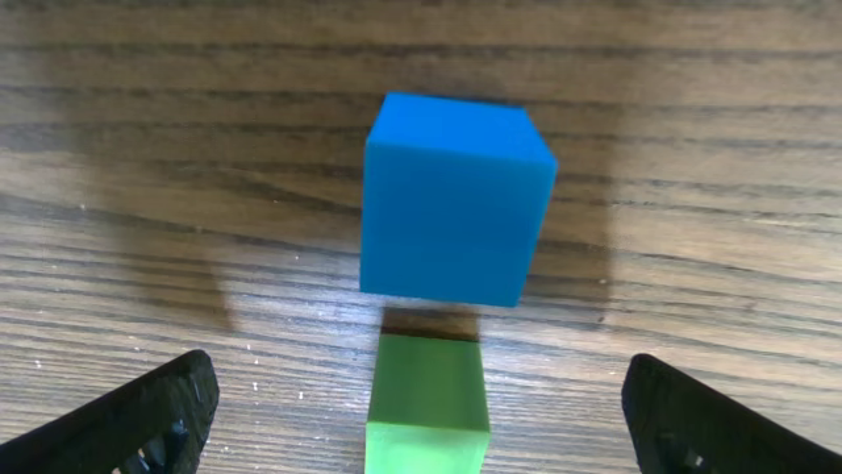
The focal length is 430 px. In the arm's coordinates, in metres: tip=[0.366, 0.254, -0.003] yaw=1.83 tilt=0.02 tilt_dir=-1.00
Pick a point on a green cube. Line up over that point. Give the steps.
Green cube: pixel (428, 403)
Spot straight below the gripper: (420, 373)
Offset right in the image ≈ 0.002 m
Offset up in the image ≈ -0.001 m
Image right, in the arm's axes = (cos(yaw), sin(yaw)) = (cos(1.83), sin(1.83)) = (-0.256, 0.967)
Image up, in the arm's axes = (-sin(yaw), cos(yaw)) = (-0.967, -0.256)
Move = offset right × image right + offset up × image up = 0.002 × (-0.256, 0.967) + (-0.001) × (-0.967, -0.256) = (0.000, 0.002) m
Target = tip + move = (0.366, 0.254) + (0.000, 0.002) = (0.366, 0.256) m
Distance to move = √(0.000² + 0.002²) = 0.002 m
Lined up before moving (within 0.02 m)? 0.002 < 0.02, so yes
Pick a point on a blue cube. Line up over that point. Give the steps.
Blue cube: pixel (453, 198)
Spot straight below the gripper: (420, 373)
Offset right in the image ≈ 0.005 m
Offset up in the image ≈ 0.049 m
Image right, in the arm's axes = (cos(yaw), sin(yaw)) = (cos(1.83), sin(1.83)) = (-0.256, 0.967)
Image up, in the arm's axes = (-sin(yaw), cos(yaw)) = (-0.967, -0.256)
Move = offset right × image right + offset up × image up = 0.005 × (-0.256, 0.967) + 0.049 × (-0.967, -0.256) = (-0.049, -0.008) m
Target = tip + move = (0.366, 0.254) + (-0.049, -0.008) = (0.317, 0.246) m
Distance to move = √((-0.049)² + (-0.008)²) = 0.050 m
Lined up before moving (within 0.02 m)? 0.050 ≥ 0.02, so no
